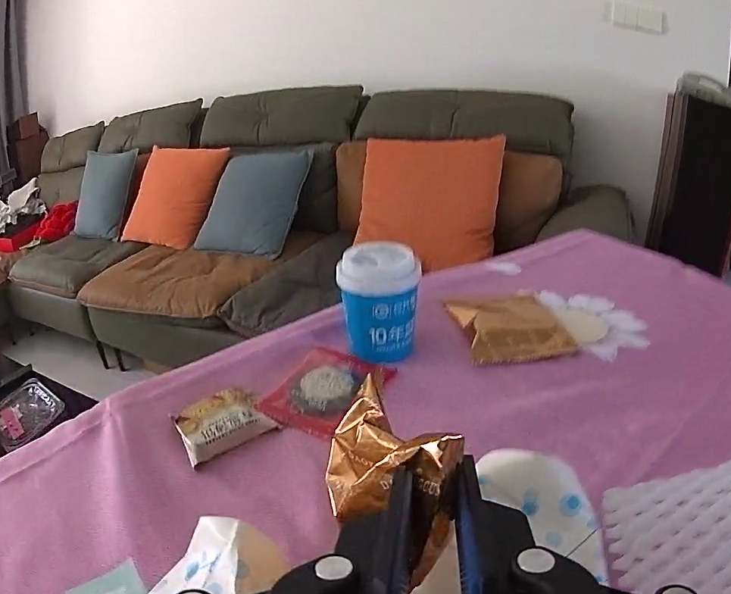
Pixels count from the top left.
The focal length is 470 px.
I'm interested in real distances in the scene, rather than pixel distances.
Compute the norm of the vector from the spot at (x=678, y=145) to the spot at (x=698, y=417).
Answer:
It's about 48.5 inches.
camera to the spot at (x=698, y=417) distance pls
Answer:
The spot at (x=698, y=417) sits about 9.5 inches away.
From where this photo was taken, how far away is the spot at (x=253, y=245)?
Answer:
Its depth is about 57.7 inches.
